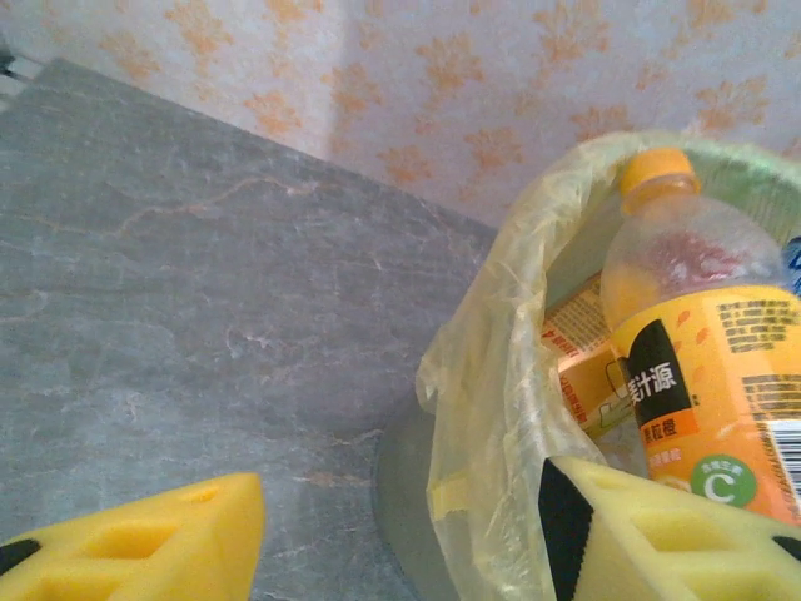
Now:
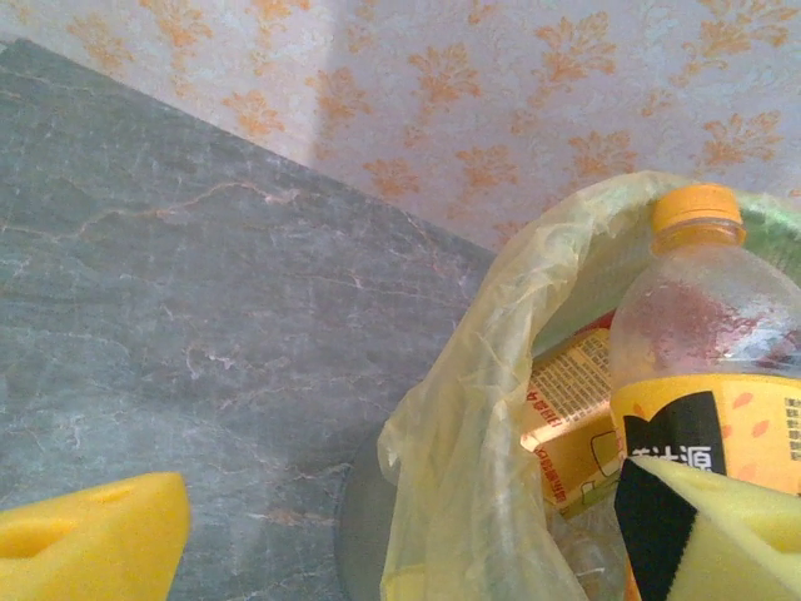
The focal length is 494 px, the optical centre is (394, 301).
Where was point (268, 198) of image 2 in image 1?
[290, 191]
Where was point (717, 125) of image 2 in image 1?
[708, 93]
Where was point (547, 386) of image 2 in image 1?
[563, 324]
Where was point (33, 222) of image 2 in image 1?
[80, 222]
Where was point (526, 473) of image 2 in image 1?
[546, 366]
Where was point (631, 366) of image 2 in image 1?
[632, 286]
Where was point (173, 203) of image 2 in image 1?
[203, 199]
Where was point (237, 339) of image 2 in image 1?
[270, 321]
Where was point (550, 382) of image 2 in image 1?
[565, 321]
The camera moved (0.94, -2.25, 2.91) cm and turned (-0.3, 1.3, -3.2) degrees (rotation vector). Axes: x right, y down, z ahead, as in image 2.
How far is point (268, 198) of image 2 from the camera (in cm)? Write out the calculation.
Same point in image 1: (290, 191)
Lens distortion: small
Corrected for the turn = (290, 191) rotated by (0.3, -1.3, 3.2) degrees = (285, 182)
Disparity in x = 285 - 268 = 17 px
Pixels from centre = 285 - 394 = -109 px
Depth = (focal length * move right - pixels from centre * move ahead) / disparity = (494 * 0.94 - (-109) * 2.91) / 17 = (464.36 - (-317.19)) / 17 = 781.55 / 17 = 46.0 cm
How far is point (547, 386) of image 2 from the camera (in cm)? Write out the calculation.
Same point in image 1: (563, 324)
Lens distortion: small
Corrected for the turn = (563, 324) rotated by (0.3, -1.3, 3.2) degrees = (549, 330)
Disparity in y = 330 - 386 = -56 px
Pixels from centre = 330 - 301 = 29 px
Depth = (focal length * move down - pixels from centre * move ahead) / disparity = (494 * (-2.25) - 29 * 2.91) / (-56) = (-1111.5 - 84.39) / (-56) = -1195.89 / (-56) = 21.4 cm
